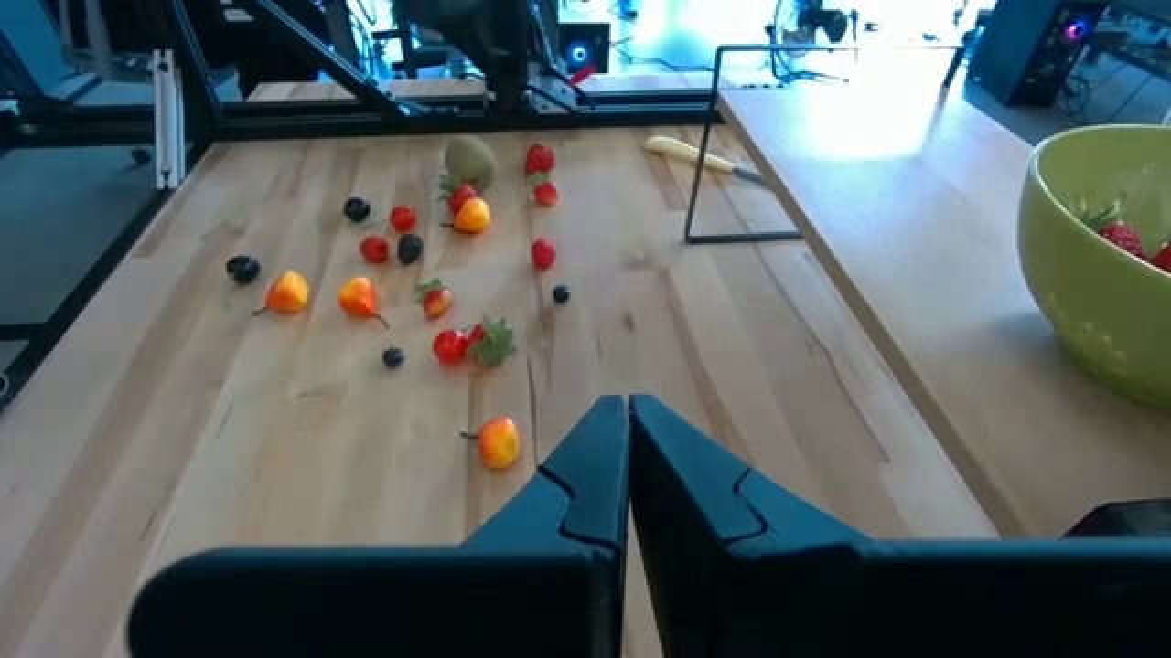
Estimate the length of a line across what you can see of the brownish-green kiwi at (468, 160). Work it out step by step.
True span ≈ 6.0 cm
Opposite edges: (447, 148), (495, 175)
Apparent span = sqrt((495 - 447)^2 + (175 - 148)^2) = 55 px
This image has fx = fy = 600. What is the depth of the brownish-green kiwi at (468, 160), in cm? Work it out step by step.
Depth = focal length * true span / apparent span = 600 * 6.0 / 55 = 65.5 cm
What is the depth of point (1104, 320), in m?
0.209
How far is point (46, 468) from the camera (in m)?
0.371
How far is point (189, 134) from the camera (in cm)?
68.5
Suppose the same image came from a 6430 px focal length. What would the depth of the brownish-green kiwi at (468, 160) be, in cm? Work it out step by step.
Depth = focal length * true span / apparent span = 6430 * 6.0 / 55 = 701.5 cm
